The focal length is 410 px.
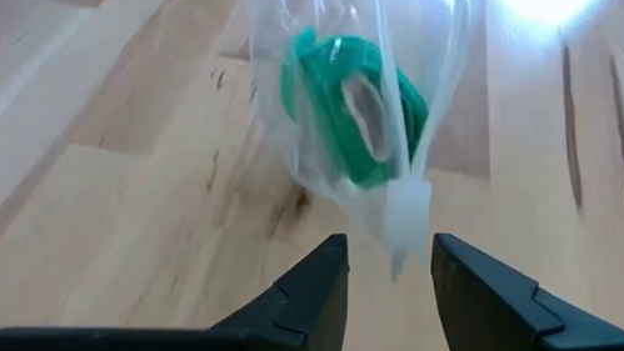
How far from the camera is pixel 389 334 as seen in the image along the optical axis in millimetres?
166

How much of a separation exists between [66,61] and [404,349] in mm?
251

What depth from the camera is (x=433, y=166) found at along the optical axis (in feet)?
0.699

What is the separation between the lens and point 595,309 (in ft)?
0.563

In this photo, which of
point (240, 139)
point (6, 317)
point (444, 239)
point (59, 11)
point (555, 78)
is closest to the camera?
point (444, 239)

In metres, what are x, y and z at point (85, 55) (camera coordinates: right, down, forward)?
(-0.138, -0.074, 0.259)

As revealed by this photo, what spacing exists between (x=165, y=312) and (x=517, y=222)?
6.62 inches

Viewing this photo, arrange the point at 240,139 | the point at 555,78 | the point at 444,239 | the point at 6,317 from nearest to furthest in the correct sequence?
the point at 444,239 < the point at 6,317 < the point at 240,139 < the point at 555,78

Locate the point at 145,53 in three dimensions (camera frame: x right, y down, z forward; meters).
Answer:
(-0.103, -0.076, 0.261)

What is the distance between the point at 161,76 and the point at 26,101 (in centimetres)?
7.3

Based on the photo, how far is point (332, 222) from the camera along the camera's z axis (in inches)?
7.67

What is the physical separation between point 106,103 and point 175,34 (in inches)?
2.66

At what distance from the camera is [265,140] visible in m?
0.222

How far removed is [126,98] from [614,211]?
0.273 metres

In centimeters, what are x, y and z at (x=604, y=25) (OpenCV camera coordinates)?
(21.8, -11.2, 28.5)

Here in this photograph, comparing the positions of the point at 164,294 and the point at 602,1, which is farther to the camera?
the point at 602,1

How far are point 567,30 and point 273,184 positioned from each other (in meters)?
0.244

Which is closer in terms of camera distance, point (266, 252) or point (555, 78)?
point (266, 252)

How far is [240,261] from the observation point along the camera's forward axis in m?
0.183

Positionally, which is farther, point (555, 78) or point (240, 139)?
point (555, 78)

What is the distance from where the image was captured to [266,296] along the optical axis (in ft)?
0.228

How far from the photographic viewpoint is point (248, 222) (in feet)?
0.638

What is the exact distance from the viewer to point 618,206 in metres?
0.199
